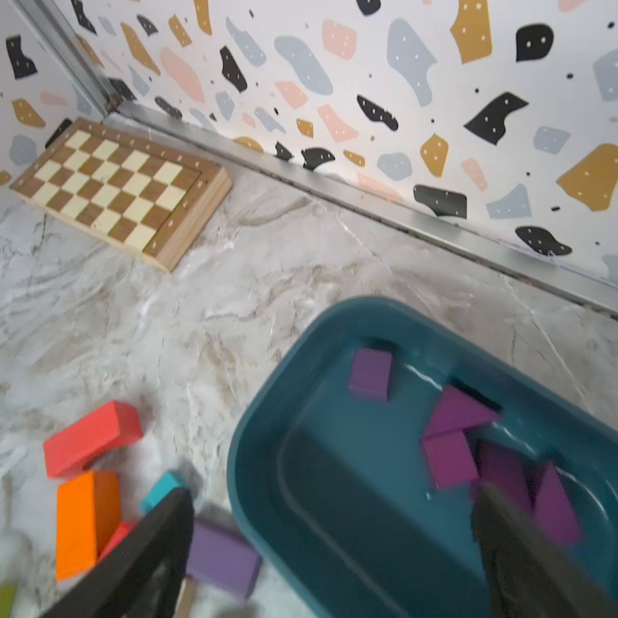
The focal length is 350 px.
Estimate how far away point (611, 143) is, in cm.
23.3
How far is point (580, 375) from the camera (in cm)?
26.8
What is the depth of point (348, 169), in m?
0.39
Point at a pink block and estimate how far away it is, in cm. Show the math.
Position in the image: (446, 449)
Opposite edges: (427, 465), (471, 452)
Apparent size = √((471 − 427)² + (465 − 452)²) = 46 px
True size ≈ 3.0 cm
Depth = focal length × true size / apparent size = 350 × 3.0 / 46 = 22.8 cm
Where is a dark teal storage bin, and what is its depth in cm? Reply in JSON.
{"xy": [343, 516], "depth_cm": 24.7}
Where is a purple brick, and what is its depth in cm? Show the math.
Position in the image: (371, 361)
Opposite edges: (351, 370), (389, 377)
Apparent size = √((389 − 351)² + (377 − 370)²) = 39 px
True size ≈ 2.9 cm
Depth = focal length × true size / apparent size = 350 × 2.9 / 39 = 26.0 cm
